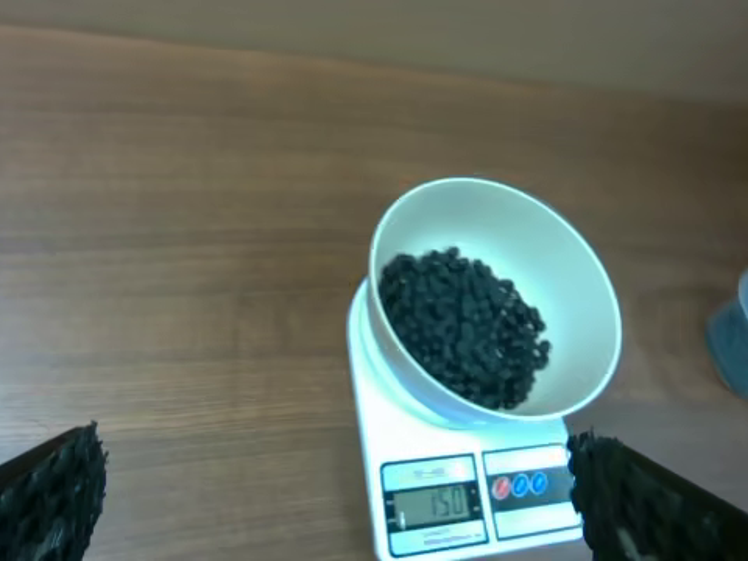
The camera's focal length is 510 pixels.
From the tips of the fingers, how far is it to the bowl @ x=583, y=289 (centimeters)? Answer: 30.3 cm
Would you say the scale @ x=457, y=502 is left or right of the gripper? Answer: right
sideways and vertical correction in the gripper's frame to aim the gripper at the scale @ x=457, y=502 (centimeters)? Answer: right: 6.9 cm / down: 19.9 cm
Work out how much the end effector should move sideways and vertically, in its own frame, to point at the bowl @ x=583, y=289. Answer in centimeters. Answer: right: 16.1 cm / down: 8.6 cm
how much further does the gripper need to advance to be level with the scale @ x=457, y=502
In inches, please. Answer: 6.3 in
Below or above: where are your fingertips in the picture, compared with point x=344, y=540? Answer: above
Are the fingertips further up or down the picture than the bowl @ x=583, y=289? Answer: down
